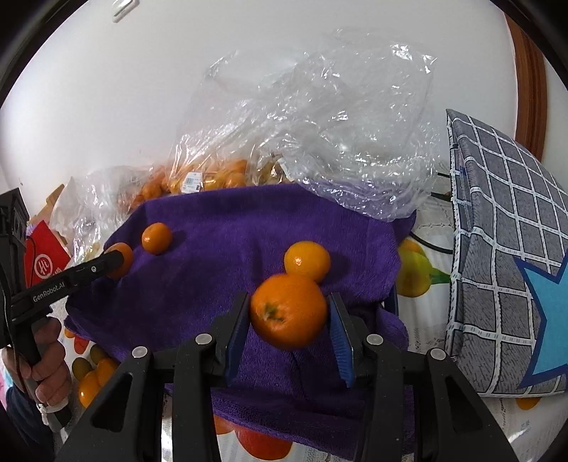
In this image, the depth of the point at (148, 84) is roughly twelve inches.
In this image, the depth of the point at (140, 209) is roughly eleven inches.
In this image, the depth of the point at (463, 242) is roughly five inches.
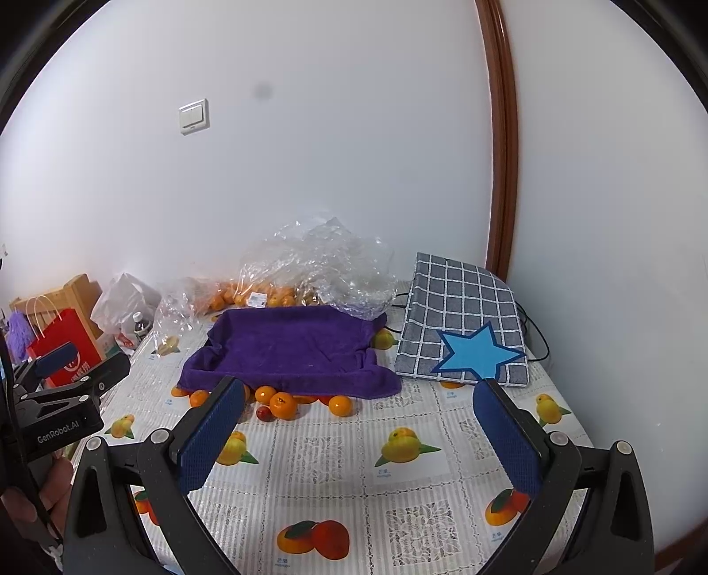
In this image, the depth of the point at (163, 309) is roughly twenty-one inches.
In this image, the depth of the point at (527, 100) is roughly seventeen inches.
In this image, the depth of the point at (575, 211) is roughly fifteen inches.
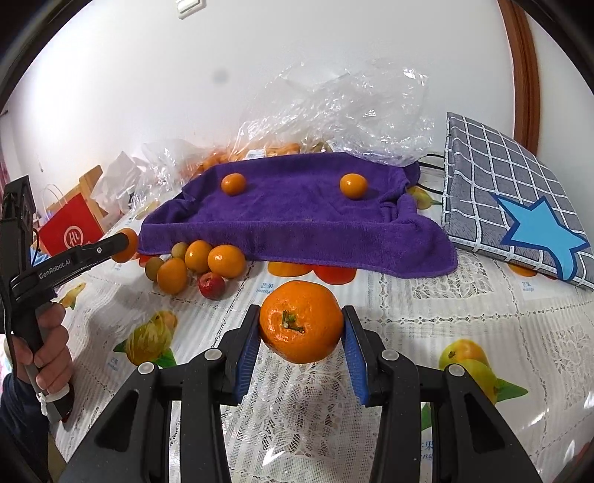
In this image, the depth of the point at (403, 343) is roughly five inches.
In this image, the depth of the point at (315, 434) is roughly four inches.
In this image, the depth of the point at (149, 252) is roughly ten inches.
